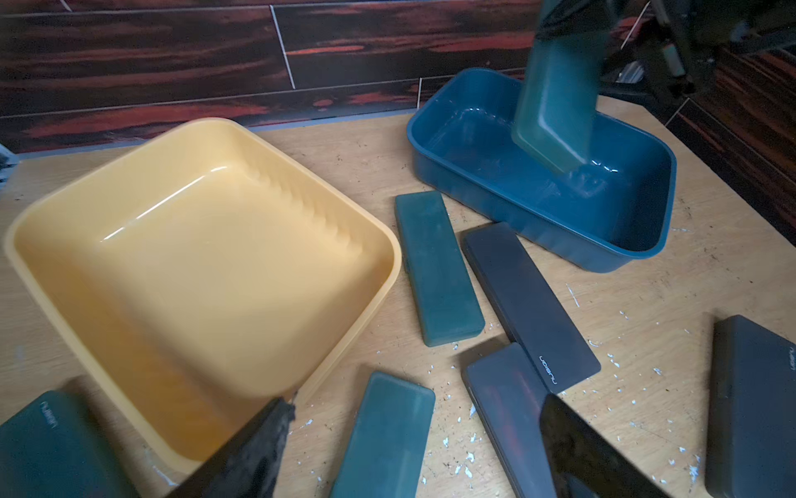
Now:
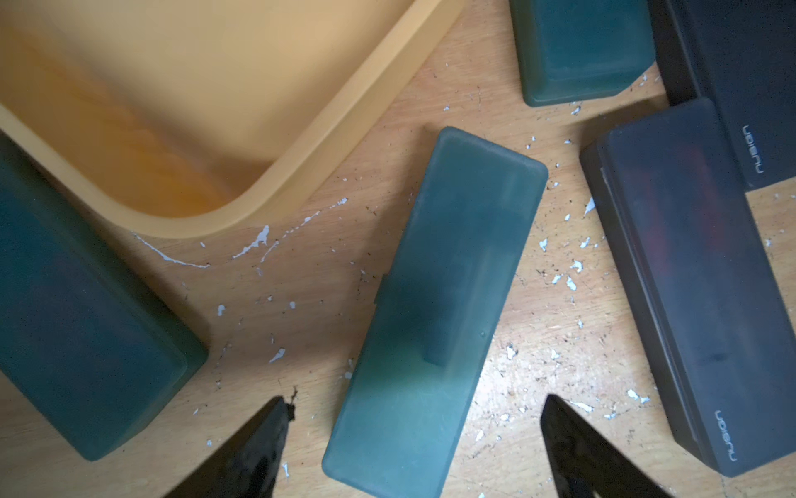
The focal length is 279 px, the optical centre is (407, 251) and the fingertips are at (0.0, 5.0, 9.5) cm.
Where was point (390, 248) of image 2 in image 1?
[339, 457]
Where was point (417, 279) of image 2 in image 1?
[356, 483]
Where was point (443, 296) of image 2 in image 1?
[374, 494]
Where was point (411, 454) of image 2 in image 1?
out of view
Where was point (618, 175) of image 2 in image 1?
[477, 393]
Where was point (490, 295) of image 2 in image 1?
[406, 491]
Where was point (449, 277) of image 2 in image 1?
[377, 478]
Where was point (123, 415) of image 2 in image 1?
out of view
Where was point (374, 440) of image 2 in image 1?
out of view
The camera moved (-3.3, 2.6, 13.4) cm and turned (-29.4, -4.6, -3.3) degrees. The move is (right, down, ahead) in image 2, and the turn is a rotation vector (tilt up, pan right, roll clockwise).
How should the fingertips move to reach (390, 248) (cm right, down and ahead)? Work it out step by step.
Same point in image 1: (339, 457)
Lens distortion: small, but non-square pixels can throw off triangulation
Depth ≈ 18.1 cm
Right of the camera = (x − centre x) × depth / focal length = (390 − 407) × 18.1 / 279 = -1.1 cm
Down from the camera = (y − centre y) × depth / focal length = (248 − 251) × 18.1 / 279 = -0.2 cm
From the fingertips = (right, down, depth) − fingertips = (-1.1, -0.2, 18.1) − (0.0, 5.0, 9.5) = (-1.1, -5.2, 8.6) cm
Between the fingers? no
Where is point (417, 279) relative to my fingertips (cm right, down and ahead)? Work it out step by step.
Same point in image 1: (356, 483)
Lens distortion: small
Without the rotation = (356, 483) rotated by (29.4, 4.6, 3.3) degrees = (381, 299)
Shift in x = 381 − 417 = -36 px
Pixels from centre = 381 − 407 = -26 px
Depth = (focal length × move right − pixels from centre × move ahead) / shift = (279 × (-3.3) − (-26) × 13.4) / (-36) = (-920.7 − (-348.4)) / (-36) = -572.3 / (-36) = 15.9 cm
Right of the camera = (x − centre x) × depth / focal length = (417 − 407) × 15.9 / 279 = 0.6 cm
Down from the camera = (y − centre y) × depth / focal length = (279 − 251) × 15.9 / 279 = 1.6 cm
From the fingertips = (right, down, depth) − fingertips = (0.6, 1.6, 15.9) − (0.0, 5.0, 9.5) = (0.6, -3.4, 6.4) cm
Between the fingers? no
